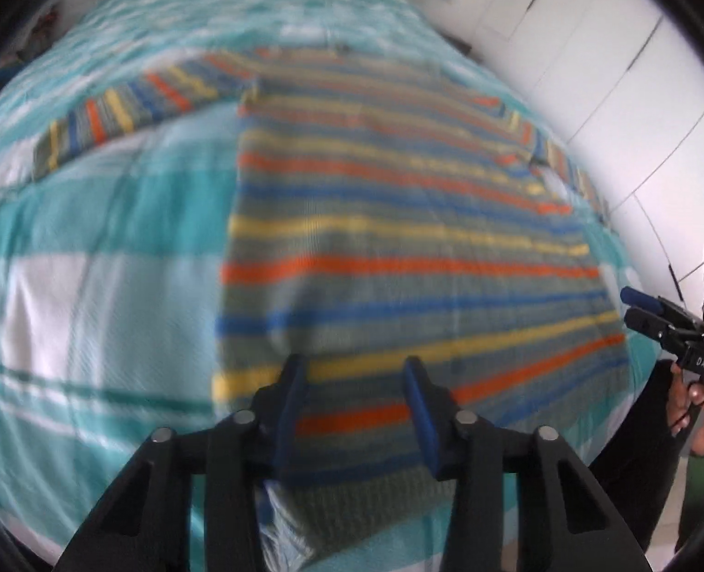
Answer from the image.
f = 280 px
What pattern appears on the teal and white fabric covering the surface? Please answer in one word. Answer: Plaid
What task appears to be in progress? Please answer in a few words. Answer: Folding a garment
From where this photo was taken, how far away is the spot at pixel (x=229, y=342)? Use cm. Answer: 12.0 centimeters.
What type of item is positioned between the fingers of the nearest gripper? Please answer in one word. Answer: Sweater
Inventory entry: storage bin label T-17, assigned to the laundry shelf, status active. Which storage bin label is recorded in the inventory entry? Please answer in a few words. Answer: Bin label T-17
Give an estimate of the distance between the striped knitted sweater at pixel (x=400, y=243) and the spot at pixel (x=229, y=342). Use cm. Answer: 11.2 centimeters.
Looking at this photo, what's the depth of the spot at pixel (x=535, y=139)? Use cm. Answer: 36.2 centimeters.
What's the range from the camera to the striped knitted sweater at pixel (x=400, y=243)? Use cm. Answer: 17.0 centimeters.
